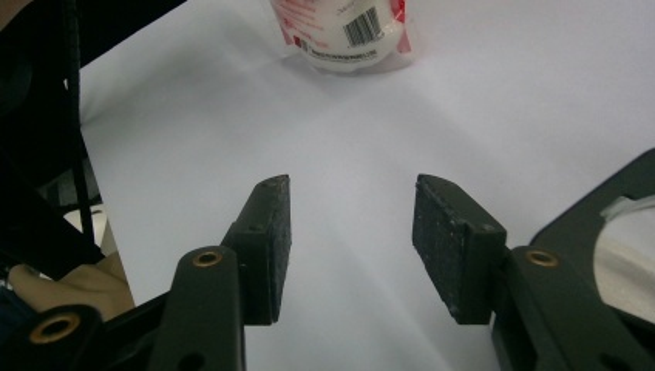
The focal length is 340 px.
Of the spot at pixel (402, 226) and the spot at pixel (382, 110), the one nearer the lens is the spot at pixel (402, 226).
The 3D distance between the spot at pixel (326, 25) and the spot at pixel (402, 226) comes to 5 inches.
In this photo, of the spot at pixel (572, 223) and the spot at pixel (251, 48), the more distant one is the spot at pixel (251, 48).
